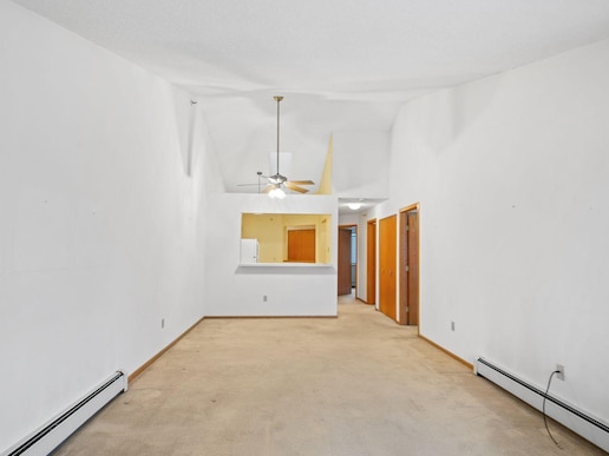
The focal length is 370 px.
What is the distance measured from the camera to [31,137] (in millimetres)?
1980

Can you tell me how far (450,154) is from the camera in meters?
4.47

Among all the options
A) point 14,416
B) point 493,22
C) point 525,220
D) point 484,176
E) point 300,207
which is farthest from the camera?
point 300,207

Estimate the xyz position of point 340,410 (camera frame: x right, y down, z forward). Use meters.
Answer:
(0.26, 1.38, 2.84)

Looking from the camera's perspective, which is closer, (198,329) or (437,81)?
(437,81)

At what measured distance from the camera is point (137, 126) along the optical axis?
10.8ft

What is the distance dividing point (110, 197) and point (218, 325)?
341cm

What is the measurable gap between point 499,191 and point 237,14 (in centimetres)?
272

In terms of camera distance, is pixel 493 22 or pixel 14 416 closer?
pixel 14 416

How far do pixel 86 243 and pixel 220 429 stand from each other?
159 centimetres

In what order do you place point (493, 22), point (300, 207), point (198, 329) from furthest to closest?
1. point (300, 207)
2. point (198, 329)
3. point (493, 22)

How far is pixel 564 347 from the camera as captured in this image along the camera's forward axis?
2838 millimetres

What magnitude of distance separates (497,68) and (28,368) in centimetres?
419

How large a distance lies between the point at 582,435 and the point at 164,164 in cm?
420

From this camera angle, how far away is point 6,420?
1827mm

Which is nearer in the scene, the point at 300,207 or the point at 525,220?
the point at 525,220

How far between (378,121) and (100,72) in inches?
183

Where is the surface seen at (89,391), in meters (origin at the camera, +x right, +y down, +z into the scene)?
(-1.54, 1.17, 2.56)

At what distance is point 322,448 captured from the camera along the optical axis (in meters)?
2.30

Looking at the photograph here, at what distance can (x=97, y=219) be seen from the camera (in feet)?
8.85

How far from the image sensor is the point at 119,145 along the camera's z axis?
2989 mm

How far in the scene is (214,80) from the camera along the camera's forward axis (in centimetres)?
378

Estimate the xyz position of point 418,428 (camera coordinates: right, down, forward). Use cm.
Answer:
(77, 136, 261)
